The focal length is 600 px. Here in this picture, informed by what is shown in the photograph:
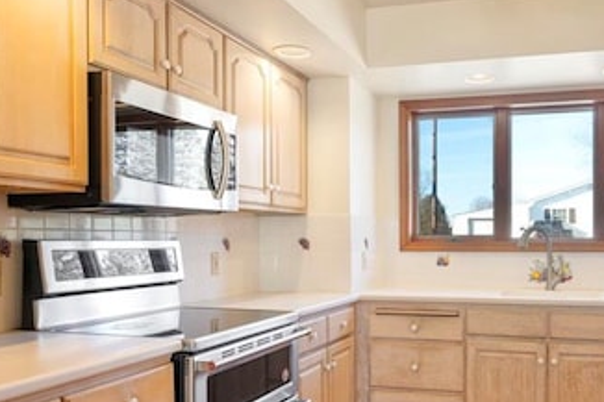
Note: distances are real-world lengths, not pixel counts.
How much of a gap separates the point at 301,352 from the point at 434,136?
1831 millimetres

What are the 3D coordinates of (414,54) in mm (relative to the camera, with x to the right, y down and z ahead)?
(583, -745, 3102)

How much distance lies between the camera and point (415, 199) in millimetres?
3804

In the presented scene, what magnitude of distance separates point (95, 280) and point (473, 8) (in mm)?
2128

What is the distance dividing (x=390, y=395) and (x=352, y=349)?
0.32 metres

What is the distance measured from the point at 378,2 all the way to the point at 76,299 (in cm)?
202

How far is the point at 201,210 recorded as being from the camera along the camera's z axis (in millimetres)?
2411

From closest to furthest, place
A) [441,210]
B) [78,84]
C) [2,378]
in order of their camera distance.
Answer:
[2,378] < [78,84] < [441,210]

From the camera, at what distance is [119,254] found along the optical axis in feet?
7.81

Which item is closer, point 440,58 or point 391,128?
point 440,58

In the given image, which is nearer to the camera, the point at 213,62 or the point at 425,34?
the point at 213,62

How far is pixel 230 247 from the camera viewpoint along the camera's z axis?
321cm

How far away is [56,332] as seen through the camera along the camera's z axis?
6.62 feet

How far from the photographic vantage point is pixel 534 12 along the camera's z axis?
112 inches

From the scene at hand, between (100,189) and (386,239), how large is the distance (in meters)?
2.16

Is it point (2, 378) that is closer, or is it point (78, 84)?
point (2, 378)

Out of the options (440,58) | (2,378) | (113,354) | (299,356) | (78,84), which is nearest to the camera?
(2,378)

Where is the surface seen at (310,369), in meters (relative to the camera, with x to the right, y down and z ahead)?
(0.04, 0.75, 2.65)

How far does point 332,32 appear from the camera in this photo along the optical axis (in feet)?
9.10

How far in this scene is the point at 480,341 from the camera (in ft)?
9.54

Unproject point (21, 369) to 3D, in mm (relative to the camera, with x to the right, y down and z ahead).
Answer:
(-608, 378, 1432)

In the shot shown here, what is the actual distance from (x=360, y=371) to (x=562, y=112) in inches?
76.2

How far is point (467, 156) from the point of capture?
12.1 feet
